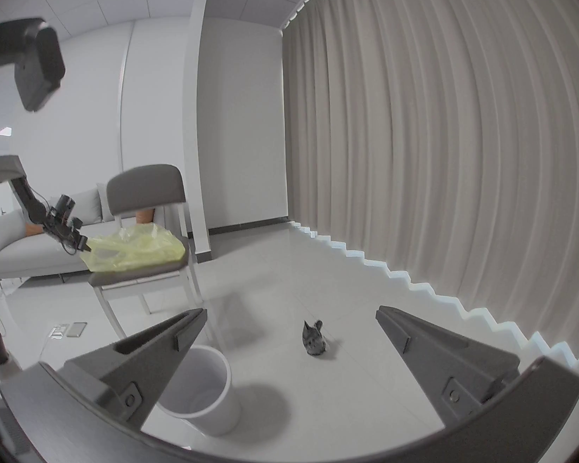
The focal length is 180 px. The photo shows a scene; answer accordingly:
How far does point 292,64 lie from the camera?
1.801 metres

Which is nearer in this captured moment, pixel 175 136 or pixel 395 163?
pixel 395 163

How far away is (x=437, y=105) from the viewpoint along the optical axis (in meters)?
0.685

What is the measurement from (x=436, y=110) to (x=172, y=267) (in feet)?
4.692

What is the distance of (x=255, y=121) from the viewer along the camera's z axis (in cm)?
209.4

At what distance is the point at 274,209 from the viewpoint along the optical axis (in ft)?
8.244

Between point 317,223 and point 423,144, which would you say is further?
point 317,223

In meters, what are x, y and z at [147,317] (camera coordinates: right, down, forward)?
(-0.821, 0.510, 0.847)

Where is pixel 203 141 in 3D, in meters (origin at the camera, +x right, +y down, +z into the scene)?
(-1.028, -1.059, 1.903)

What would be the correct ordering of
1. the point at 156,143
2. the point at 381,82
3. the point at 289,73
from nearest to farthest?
the point at 381,82 < the point at 156,143 < the point at 289,73

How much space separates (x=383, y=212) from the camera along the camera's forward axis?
122.8cm

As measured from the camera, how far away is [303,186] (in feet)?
6.925

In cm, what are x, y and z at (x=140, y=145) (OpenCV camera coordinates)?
(-170.0, -95.1, 157.0)

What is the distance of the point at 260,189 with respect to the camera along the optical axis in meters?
2.353

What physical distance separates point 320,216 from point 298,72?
1743mm

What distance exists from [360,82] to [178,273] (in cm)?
170.8

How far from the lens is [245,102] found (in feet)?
6.468

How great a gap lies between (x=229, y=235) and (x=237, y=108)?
161.0cm

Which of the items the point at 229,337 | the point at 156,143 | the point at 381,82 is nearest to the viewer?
the point at 229,337

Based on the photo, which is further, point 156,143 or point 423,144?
point 156,143

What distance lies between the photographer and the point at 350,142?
1312 millimetres

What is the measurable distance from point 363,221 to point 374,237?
0.639 ft

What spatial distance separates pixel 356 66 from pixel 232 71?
162.5cm
